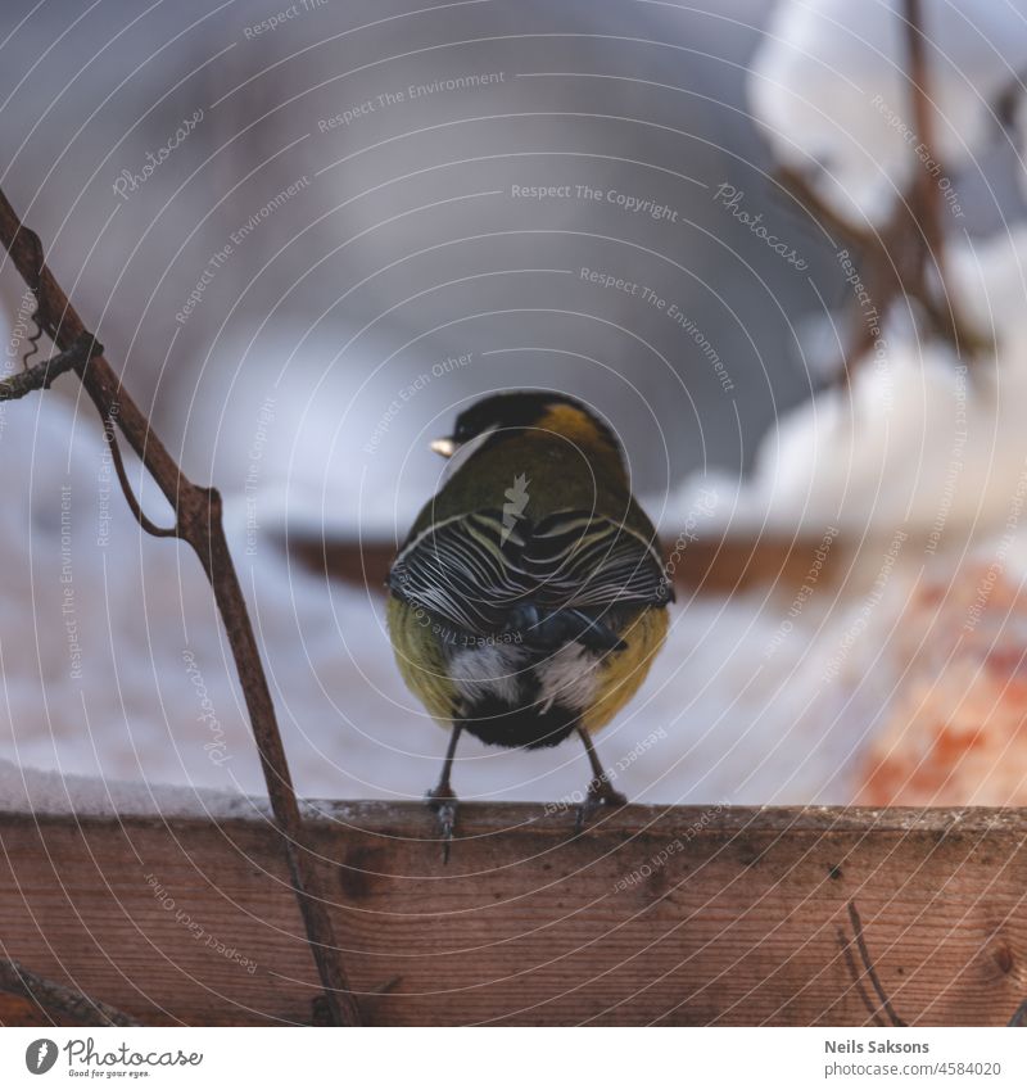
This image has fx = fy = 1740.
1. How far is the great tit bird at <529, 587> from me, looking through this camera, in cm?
36.4
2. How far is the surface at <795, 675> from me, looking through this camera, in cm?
40.0
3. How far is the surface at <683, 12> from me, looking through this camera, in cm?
39.2
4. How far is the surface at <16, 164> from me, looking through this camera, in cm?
38.3
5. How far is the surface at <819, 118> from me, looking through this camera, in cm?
39.9
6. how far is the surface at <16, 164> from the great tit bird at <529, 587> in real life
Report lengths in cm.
14.7
